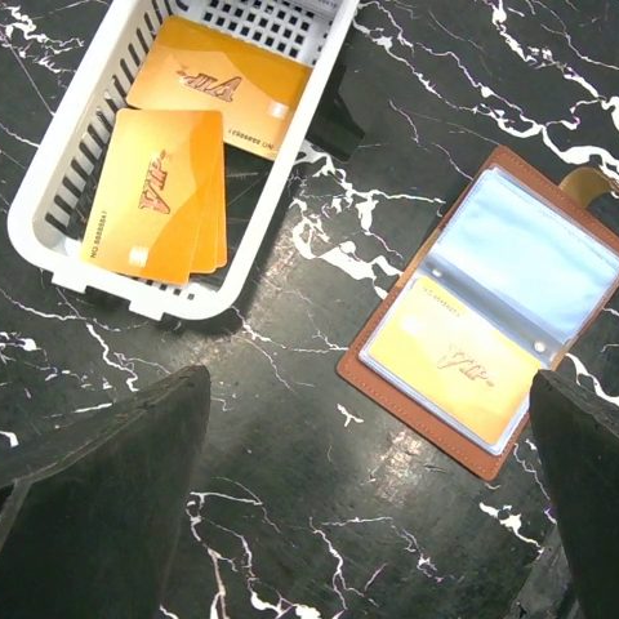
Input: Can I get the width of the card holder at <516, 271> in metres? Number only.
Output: 0.099
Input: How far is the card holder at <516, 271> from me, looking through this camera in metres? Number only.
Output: 0.308
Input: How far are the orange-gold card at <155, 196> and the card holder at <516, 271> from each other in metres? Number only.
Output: 0.195
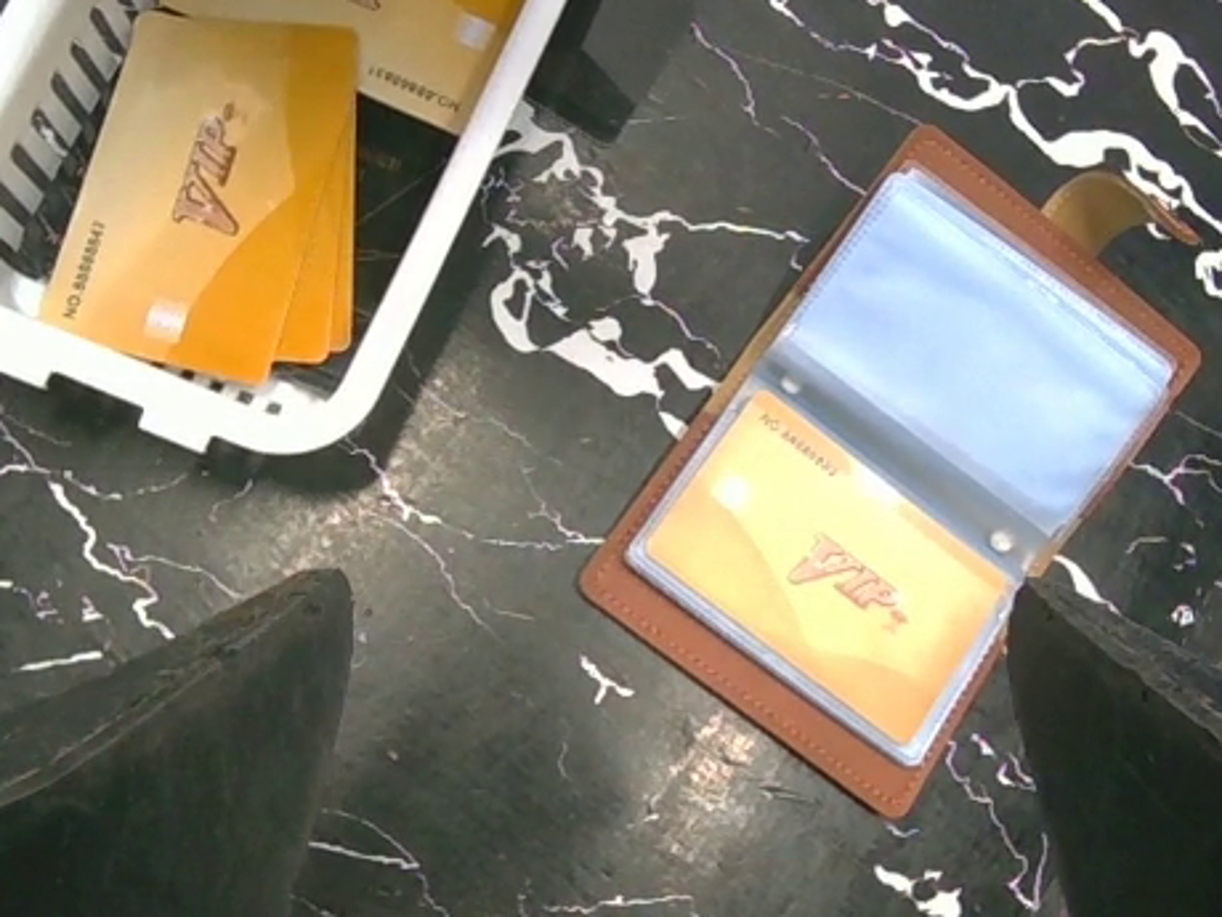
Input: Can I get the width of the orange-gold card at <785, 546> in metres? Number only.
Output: 0.058
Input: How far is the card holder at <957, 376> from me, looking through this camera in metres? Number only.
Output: 0.307
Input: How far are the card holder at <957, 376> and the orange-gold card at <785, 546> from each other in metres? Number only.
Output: 0.065
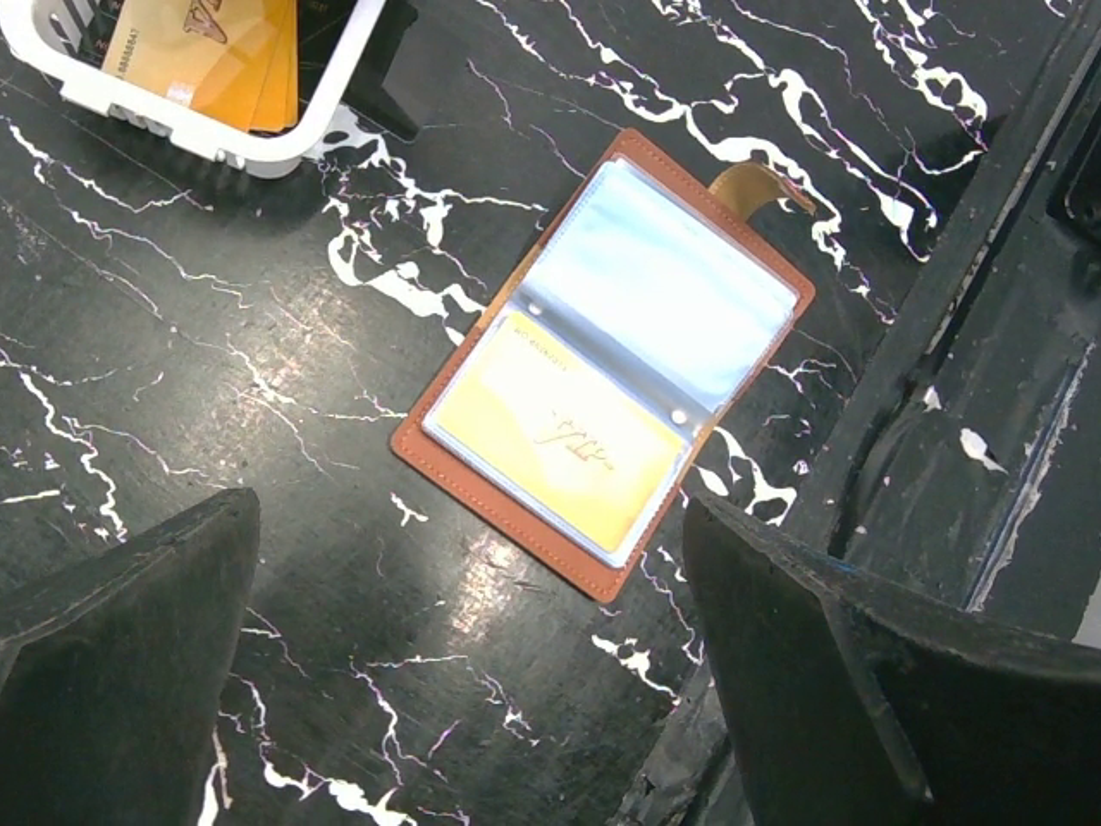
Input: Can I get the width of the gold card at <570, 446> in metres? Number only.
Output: 0.058
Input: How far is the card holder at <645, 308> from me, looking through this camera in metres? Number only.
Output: 0.290
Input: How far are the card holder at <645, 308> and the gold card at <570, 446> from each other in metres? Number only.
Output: 0.062
